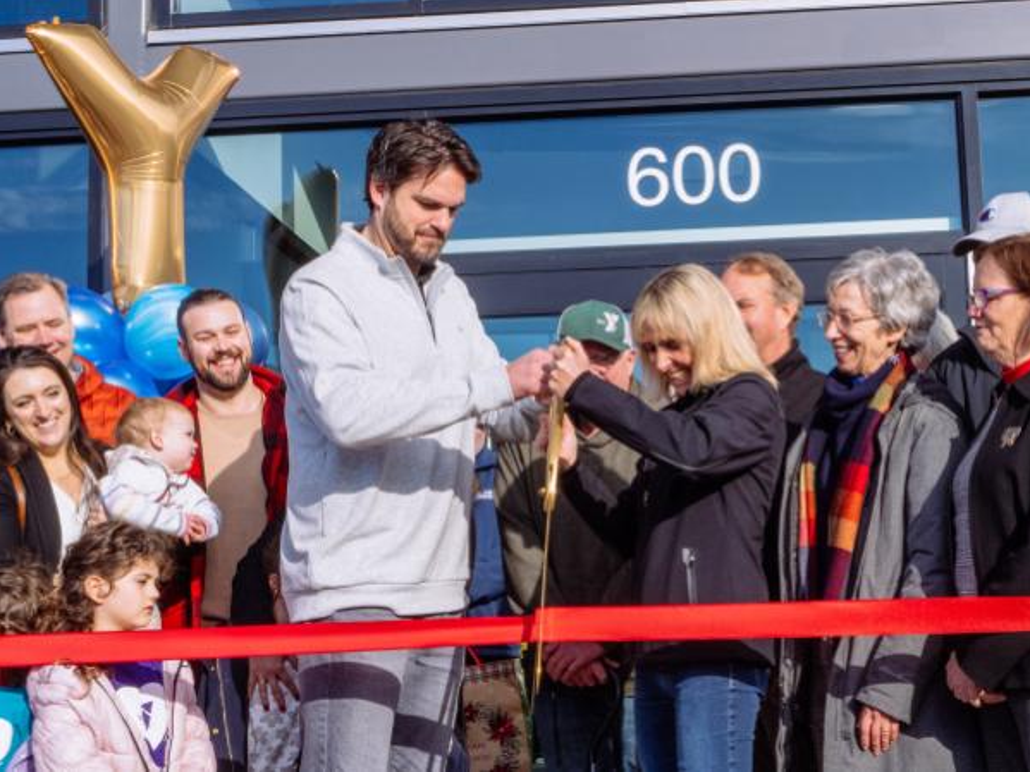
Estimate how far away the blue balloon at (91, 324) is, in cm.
691.0
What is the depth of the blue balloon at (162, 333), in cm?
675.8
